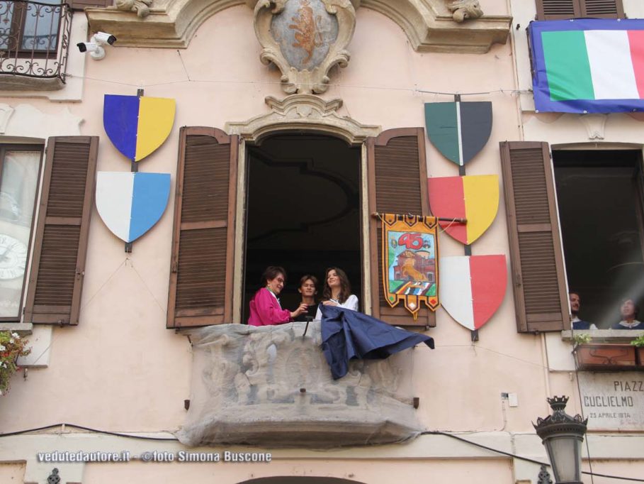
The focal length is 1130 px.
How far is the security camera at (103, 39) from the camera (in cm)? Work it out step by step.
Edges: (91, 36), (116, 40)
Physical span ≈ 26.5 cm
Span in the image = sqrt((116 - 91)^2 + (40 - 36)^2) = 25 px
Distance from the camera = focal length * physical span / span in the image = 1130 * 26.5 / 25 = 1197.8 cm
